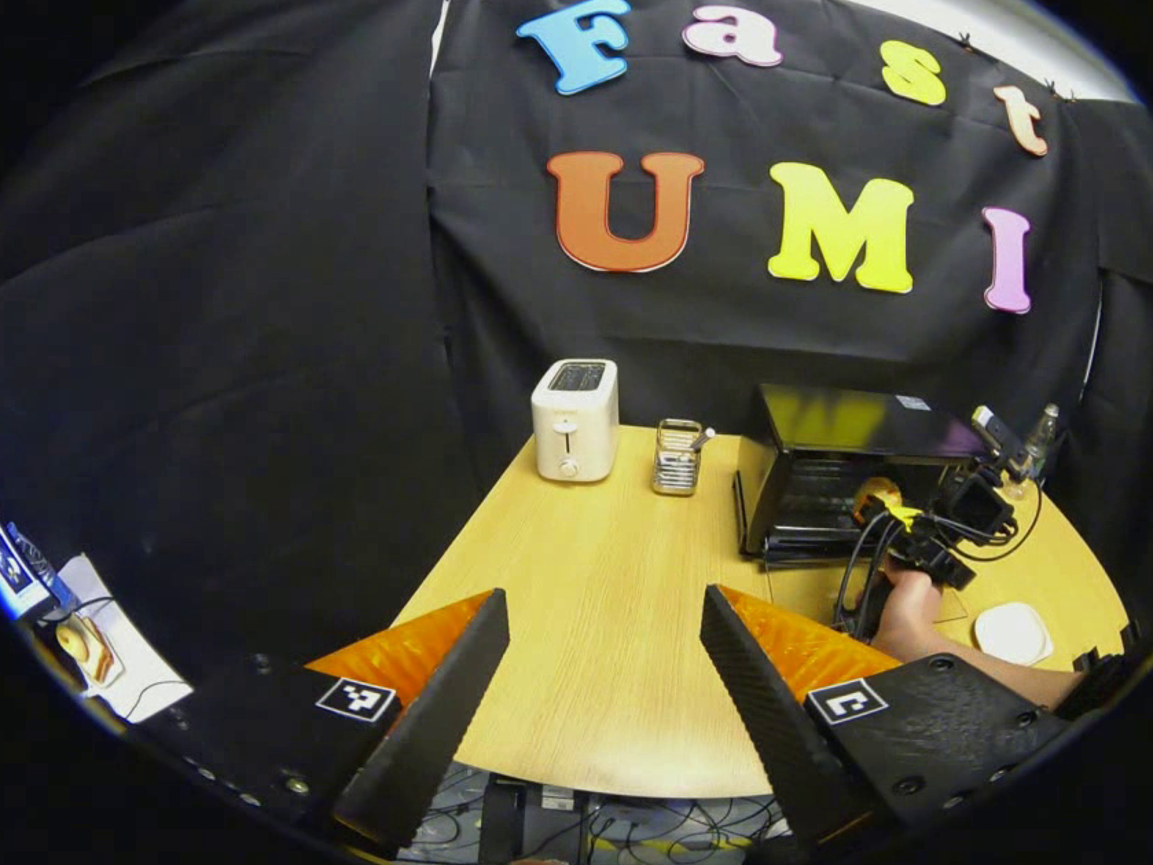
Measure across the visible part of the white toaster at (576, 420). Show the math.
True size: about 12.3 cm
Edges: (533, 420), (617, 420)
Size in pixels = 617 - 533 = 84 px
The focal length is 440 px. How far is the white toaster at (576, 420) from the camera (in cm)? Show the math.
Distance = focal length * true size / size in pixels = 440 * 12.3 / 84 = 64.4 cm
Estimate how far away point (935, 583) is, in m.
0.277
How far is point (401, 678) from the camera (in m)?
0.080
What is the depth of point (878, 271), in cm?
76.8
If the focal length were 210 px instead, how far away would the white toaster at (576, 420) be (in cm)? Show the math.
Distance = focal length * true size / size in pixels = 210 * 12.3 / 84 = 30.8 cm
